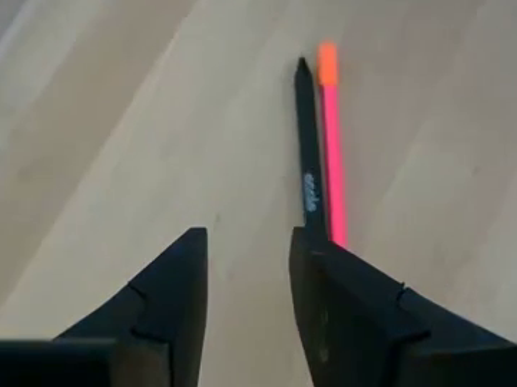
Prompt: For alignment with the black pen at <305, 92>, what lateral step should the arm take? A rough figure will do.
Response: 4 centimetres right, more or less.

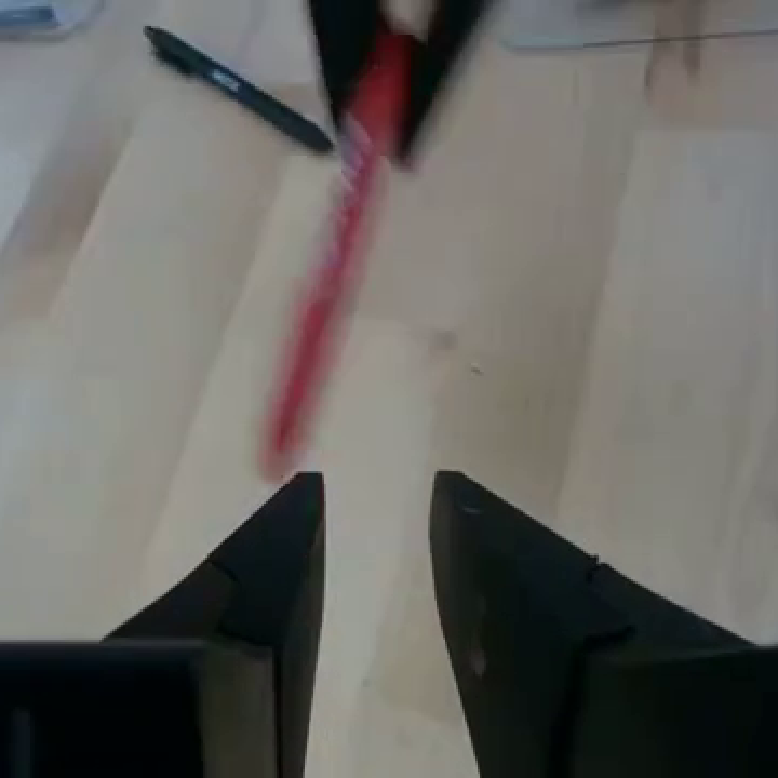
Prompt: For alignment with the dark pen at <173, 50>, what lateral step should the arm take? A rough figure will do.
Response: 8 centimetres left, more or less.

